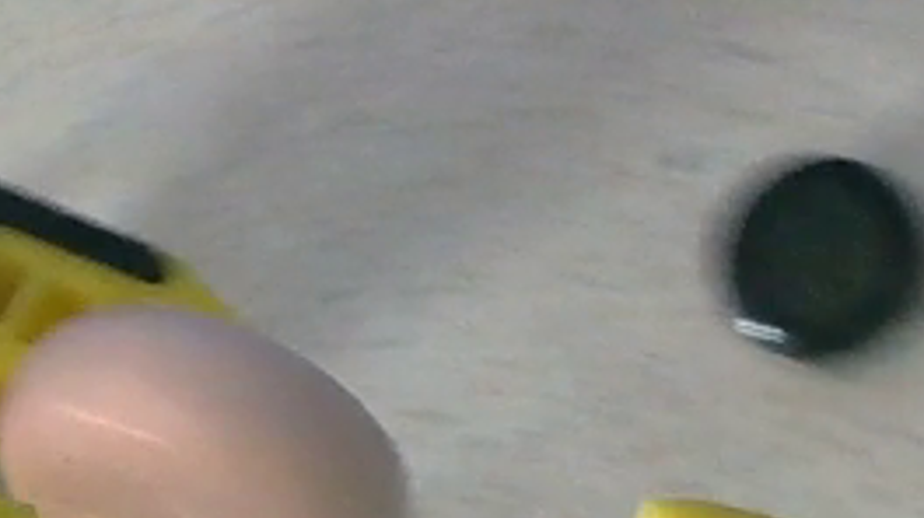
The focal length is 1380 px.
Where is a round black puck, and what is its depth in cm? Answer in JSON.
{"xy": [824, 246], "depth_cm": 31.2}
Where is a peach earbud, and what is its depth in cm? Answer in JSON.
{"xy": [180, 446], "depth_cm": 14.4}
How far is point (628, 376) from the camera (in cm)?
35.0
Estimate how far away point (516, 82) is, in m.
0.417
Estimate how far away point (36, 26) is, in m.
0.601
